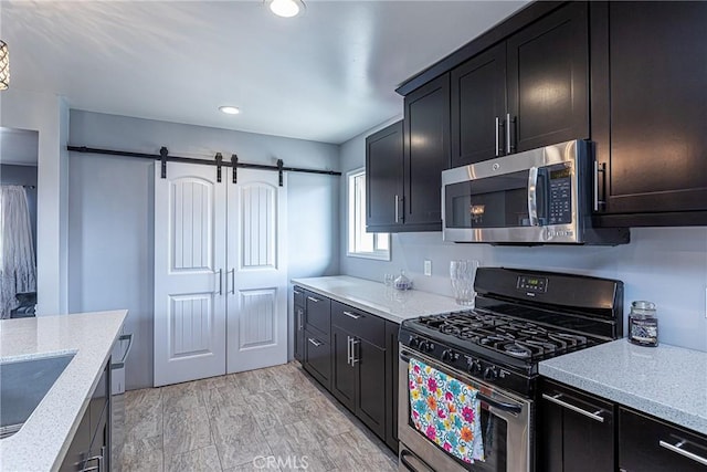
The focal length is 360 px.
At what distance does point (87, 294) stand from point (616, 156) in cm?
380

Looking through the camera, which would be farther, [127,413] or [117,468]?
[127,413]

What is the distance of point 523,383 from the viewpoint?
1.31 meters

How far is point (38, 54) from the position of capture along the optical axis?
6.93 ft

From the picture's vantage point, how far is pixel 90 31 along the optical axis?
188 cm

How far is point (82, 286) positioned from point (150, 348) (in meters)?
0.79

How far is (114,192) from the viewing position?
3.19 metres

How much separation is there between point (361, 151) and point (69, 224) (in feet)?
8.95

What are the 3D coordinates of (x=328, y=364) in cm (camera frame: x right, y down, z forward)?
(-21, 107, 299)

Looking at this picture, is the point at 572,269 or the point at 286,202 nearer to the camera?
the point at 572,269

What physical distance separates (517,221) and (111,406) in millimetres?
2180

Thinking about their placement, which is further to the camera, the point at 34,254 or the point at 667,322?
the point at 34,254

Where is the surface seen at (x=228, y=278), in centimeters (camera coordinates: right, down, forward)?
(-125, 42, 356)

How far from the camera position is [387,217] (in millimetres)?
2820

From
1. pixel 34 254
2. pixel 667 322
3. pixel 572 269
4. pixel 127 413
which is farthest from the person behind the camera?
pixel 34 254

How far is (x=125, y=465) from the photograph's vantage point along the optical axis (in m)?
2.15

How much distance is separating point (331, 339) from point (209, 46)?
87.4 inches

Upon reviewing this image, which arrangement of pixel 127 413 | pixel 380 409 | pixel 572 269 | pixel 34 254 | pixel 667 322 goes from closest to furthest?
pixel 667 322 < pixel 572 269 < pixel 380 409 < pixel 127 413 < pixel 34 254

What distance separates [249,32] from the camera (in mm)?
1874

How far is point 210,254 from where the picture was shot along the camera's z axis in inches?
138

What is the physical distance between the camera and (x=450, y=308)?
7.52ft

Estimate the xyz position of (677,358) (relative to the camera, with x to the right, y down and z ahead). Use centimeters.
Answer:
(123, 46, 135)

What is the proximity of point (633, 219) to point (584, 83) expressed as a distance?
1.90ft
